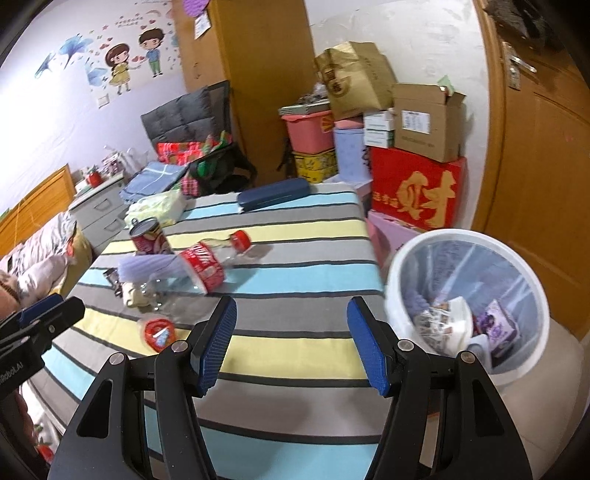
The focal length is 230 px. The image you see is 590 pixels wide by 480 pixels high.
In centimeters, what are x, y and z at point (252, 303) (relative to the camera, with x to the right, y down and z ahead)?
(-4.2, 6.5, 24.9)

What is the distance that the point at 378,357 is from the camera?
0.071 m

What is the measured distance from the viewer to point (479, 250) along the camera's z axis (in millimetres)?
259

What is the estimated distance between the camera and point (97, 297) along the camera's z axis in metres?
0.286

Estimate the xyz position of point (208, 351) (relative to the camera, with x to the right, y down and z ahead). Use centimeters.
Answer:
(-3.0, 3.9, 7.4)

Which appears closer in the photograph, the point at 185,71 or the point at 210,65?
the point at 210,65

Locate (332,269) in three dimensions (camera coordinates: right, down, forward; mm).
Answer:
(52, 29, 272)

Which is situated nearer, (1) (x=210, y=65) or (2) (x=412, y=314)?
(2) (x=412, y=314)

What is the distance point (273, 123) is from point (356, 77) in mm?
504

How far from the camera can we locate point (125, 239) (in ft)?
1.449

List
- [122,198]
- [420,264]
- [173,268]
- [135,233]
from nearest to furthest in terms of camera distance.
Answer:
[173,268]
[135,233]
[420,264]
[122,198]

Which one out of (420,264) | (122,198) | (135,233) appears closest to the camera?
(135,233)

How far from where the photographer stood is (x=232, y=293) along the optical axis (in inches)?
10.49

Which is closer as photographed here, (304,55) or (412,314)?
(412,314)

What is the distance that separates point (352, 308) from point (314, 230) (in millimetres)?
242

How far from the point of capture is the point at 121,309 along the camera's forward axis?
0.857 ft

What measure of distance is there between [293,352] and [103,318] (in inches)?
11.66

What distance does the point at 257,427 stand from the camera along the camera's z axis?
0.137 meters

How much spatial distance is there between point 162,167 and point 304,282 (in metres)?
0.942

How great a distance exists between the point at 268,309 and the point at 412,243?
204 millimetres

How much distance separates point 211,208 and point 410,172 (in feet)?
2.388

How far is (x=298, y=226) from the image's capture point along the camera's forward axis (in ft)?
1.180

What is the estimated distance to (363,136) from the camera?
0.848 metres
